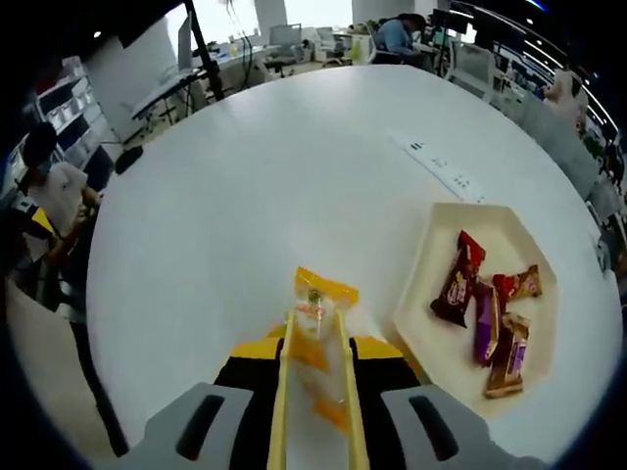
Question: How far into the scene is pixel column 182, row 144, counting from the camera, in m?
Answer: approximately 0.33 m

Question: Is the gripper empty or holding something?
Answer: Holding a packet

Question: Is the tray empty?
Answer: No, it has snacks in it

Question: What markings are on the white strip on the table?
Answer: It has small dark markings along it.

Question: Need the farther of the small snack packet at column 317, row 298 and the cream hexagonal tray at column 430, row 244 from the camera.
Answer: the cream hexagonal tray

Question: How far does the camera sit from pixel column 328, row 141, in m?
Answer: approximately 0.27 m

